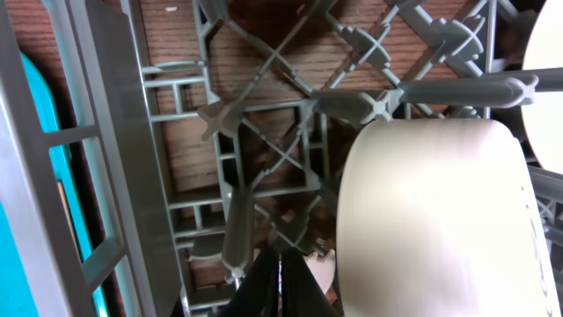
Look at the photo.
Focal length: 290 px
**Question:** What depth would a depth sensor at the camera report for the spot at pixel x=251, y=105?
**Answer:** 6.8 in

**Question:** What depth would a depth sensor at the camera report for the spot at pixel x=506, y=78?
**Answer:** 3.9 in

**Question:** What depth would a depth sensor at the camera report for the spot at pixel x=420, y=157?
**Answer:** 3.7 in

